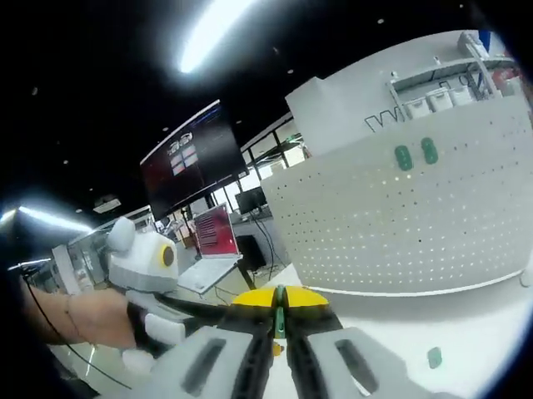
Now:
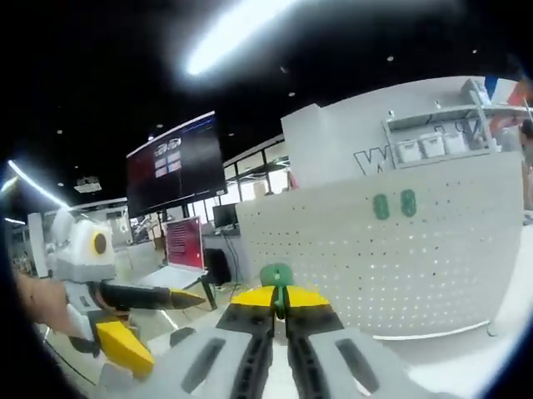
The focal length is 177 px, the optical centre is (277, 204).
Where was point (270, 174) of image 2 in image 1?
[285, 153]
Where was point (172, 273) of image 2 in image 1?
[208, 264]
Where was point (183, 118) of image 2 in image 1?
[188, 116]
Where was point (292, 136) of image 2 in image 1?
[299, 112]
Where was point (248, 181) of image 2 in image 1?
[265, 164]
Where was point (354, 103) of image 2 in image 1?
[354, 69]
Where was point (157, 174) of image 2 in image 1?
[175, 172]
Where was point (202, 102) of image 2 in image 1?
[205, 95]
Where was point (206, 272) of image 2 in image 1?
[241, 256]
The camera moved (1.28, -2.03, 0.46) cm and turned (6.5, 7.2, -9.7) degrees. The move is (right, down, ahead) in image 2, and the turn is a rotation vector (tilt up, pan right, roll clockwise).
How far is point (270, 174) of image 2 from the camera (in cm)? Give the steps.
Same point in image 1: (285, 153)
Lens distortion: small
Corrected for the turn = (285, 153) rotated by (-6.5, -7.2, 9.7) degrees = (269, 174)
Shift in x = 269 − 270 = -1 px, too small to triangulate
Depth by eye ≈ 433.6 cm
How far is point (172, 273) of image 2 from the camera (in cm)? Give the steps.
Same point in image 1: (208, 264)
Lens distortion: too large to triangulate
Depth by eye ≈ 69.7 cm
